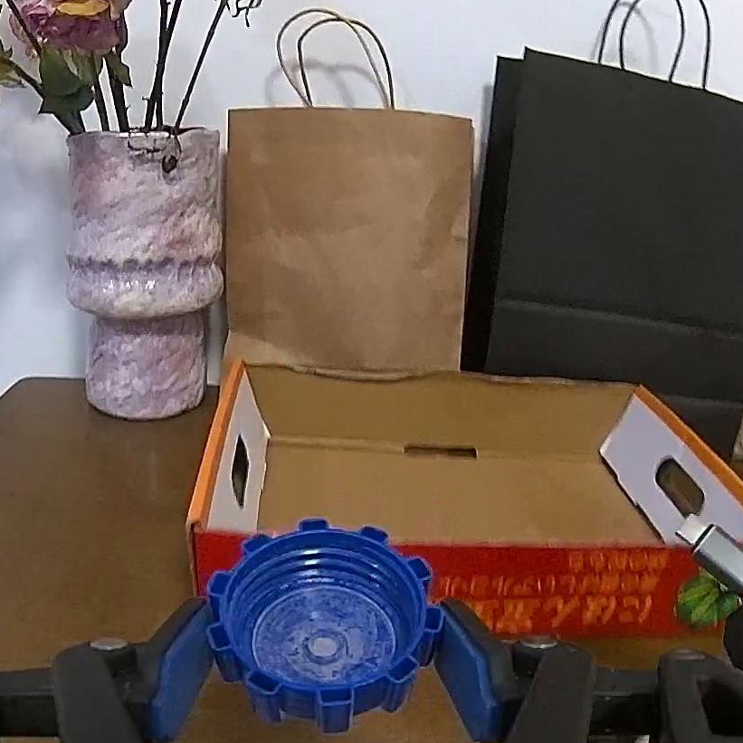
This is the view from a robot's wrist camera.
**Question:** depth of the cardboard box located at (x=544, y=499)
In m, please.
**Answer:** Approximately 0.485 m.

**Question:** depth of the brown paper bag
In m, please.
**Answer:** Approximately 0.527 m.

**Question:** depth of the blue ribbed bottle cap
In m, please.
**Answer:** Approximately 0.151 m.

